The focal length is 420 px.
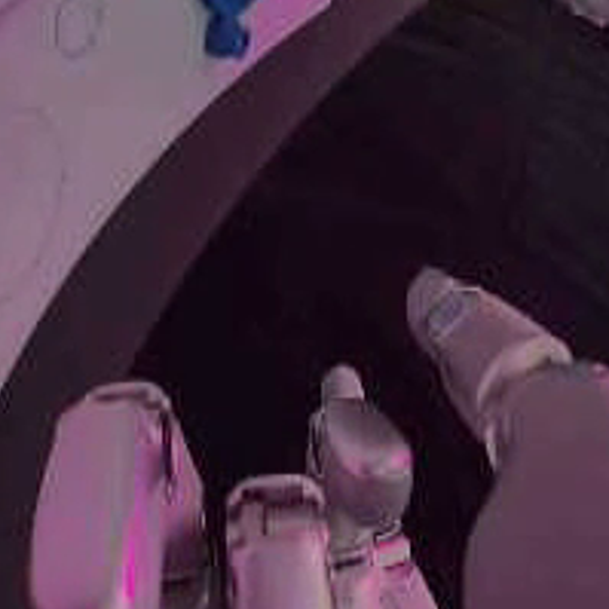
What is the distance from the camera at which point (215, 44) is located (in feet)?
0.775

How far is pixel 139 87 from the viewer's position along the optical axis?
209 mm

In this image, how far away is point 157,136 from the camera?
241 millimetres

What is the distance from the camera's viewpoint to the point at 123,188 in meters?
0.232
